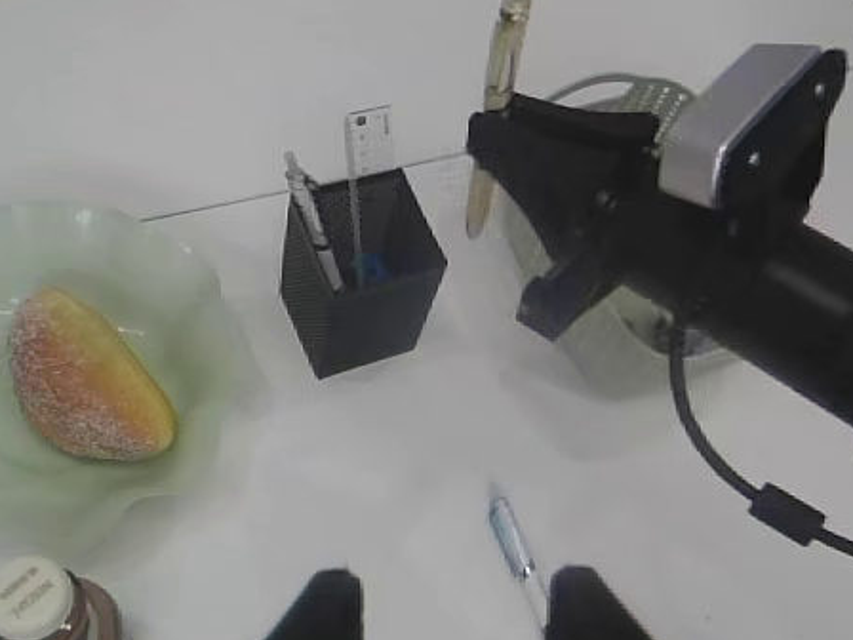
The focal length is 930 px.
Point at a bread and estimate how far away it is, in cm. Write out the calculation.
Location: (84, 391)
Edges: (19, 307), (136, 459)
Span in pixels = √((136 − 19)² + (459 − 307)²) = 192 px
True span ≈ 11.0 cm
Distance = focal length × true span / span in pixels = 930 × 11.0 / 192 = 53.3 cm
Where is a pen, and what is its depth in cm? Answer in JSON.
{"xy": [296, 178], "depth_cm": 52.8}
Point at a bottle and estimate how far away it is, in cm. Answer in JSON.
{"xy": [59, 635], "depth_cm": 38.4}
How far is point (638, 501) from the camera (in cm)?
63.1
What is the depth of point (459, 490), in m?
0.608
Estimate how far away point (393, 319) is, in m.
0.582
